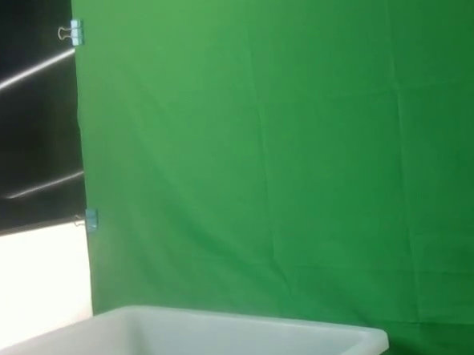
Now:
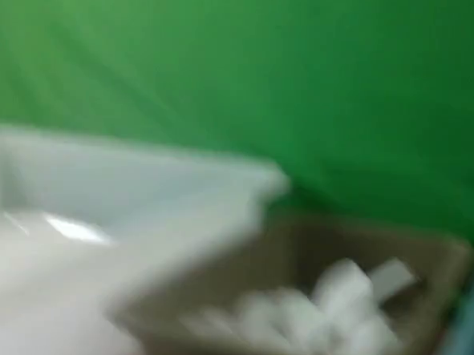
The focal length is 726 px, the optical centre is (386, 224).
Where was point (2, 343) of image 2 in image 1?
out of view
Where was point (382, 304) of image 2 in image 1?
out of view
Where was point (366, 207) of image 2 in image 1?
out of view
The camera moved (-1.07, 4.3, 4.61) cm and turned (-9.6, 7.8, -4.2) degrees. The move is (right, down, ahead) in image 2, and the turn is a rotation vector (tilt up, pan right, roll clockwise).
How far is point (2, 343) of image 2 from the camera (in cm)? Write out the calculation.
In image 1: out of view, so can't triangulate
Estimated depth ≈ 43.7 cm
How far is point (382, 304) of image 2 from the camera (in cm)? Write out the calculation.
In image 1: out of view, so can't triangulate
Estimated depth ≈ 70.6 cm
